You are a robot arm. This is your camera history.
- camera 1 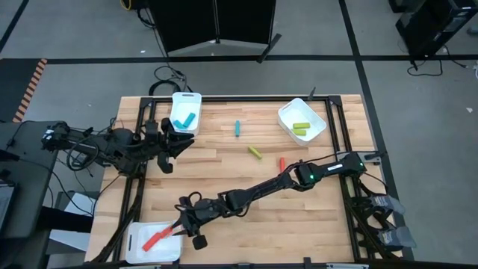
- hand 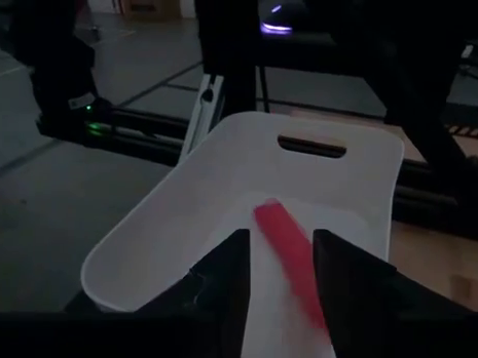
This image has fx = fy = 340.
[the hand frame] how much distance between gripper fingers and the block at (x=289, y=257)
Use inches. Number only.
5

